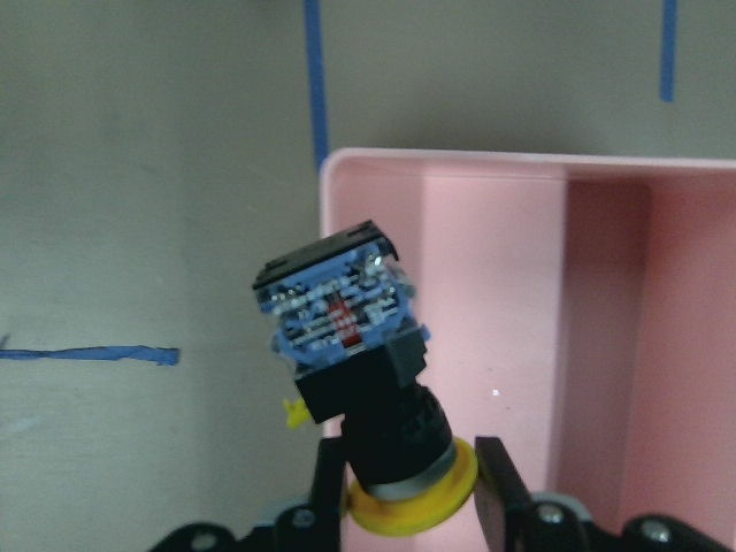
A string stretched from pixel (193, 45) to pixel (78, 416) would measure 9.9 inches.
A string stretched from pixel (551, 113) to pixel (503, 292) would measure 4.9 inches.
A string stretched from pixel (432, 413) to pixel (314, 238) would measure 9.0 inches.
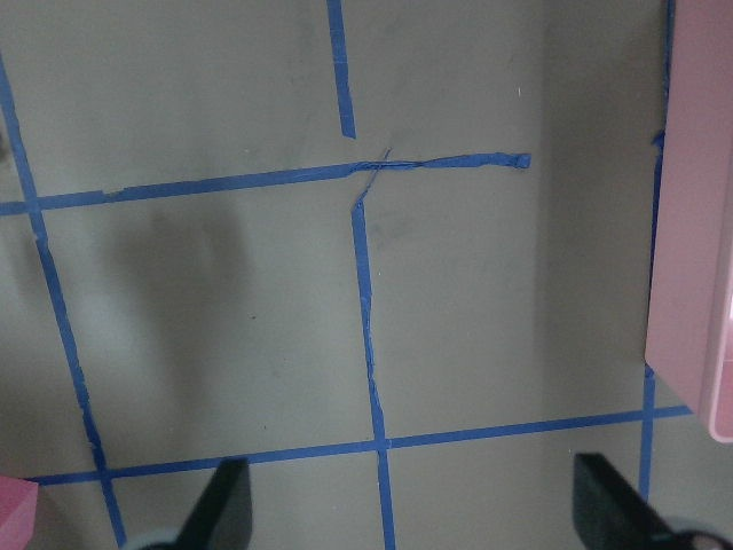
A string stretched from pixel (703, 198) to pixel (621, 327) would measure 5.1 inches.
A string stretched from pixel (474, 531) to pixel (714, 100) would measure 15.8 inches.
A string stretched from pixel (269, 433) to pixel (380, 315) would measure 5.6 inches.
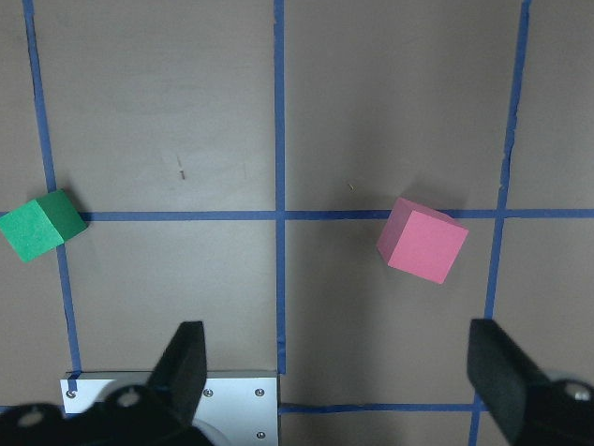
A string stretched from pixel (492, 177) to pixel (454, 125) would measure 2.8 inches.
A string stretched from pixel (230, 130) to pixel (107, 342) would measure 11.1 inches.
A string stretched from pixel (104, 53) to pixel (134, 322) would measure 11.3 inches.
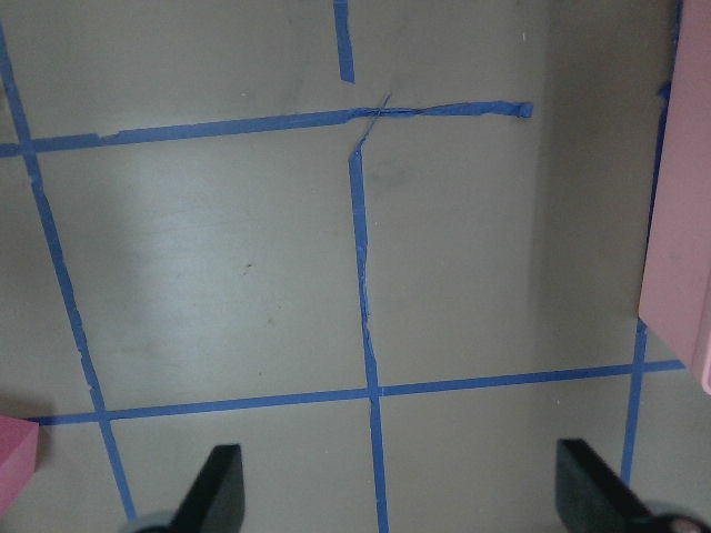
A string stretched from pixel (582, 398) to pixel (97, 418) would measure 17.2 inches.
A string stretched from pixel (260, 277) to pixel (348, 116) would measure 5.7 inches.
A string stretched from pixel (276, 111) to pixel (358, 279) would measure 5.7 inches.
